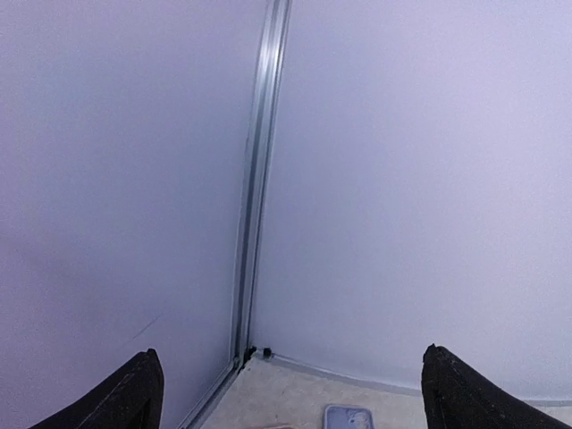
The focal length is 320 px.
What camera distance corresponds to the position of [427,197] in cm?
42.4

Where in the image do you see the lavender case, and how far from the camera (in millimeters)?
(349, 417), 406 millimeters

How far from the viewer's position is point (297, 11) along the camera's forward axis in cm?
42.2

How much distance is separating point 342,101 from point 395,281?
0.927 feet

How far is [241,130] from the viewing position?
43.2cm

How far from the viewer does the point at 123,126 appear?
22.4 cm

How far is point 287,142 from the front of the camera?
0.47m

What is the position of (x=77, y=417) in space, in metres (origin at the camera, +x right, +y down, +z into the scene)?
(-0.050, 0.048, 0.052)

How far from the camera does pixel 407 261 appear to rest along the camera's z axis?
1.476ft

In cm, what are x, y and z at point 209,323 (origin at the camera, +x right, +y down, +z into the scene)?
(-11.6, 16.2, 44.6)

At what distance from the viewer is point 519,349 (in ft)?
1.36

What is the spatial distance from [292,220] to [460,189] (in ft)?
0.85

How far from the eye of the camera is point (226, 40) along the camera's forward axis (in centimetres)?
33.4

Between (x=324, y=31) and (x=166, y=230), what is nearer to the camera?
(x=166, y=230)

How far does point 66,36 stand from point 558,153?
0.59 m

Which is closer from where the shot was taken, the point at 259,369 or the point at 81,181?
the point at 81,181

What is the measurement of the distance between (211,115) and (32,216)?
9.22 inches
